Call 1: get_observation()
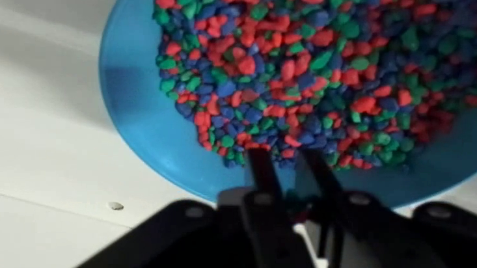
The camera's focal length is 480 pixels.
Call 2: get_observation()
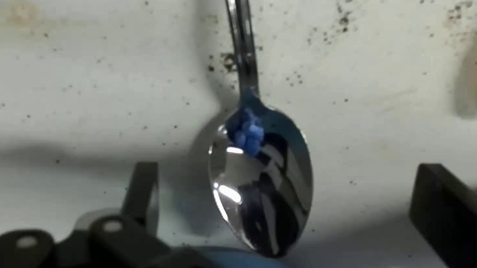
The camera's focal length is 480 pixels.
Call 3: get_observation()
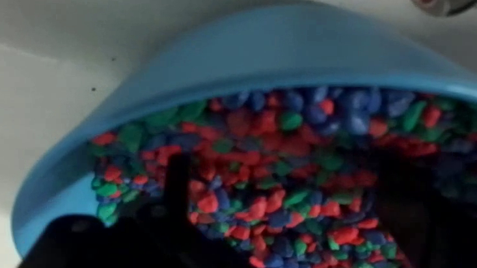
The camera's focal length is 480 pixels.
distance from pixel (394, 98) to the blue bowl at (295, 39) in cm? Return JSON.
{"answer_cm": 3.4}

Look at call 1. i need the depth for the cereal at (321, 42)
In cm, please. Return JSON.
{"answer_cm": 21.0}

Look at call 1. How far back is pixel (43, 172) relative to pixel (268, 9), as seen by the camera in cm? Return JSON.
{"answer_cm": 16.5}

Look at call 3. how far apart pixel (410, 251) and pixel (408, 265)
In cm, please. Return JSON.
{"answer_cm": 7.1}

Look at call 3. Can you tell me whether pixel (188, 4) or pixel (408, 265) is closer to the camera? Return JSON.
{"answer": "pixel (188, 4)"}

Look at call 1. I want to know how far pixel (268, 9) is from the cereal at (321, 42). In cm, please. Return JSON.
{"answer_cm": 2.8}

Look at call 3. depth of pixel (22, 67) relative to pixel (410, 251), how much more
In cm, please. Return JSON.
{"answer_cm": 2.9}

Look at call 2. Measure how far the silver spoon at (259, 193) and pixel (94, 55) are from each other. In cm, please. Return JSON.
{"answer_cm": 8.2}

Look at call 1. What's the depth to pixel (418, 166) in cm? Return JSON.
{"answer_cm": 24.8}

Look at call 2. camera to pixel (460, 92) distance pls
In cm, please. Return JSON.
{"answer_cm": 20.6}

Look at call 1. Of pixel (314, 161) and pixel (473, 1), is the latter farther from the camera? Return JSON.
{"answer": true}

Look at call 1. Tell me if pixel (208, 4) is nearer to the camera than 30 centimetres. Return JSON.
{"answer": true}

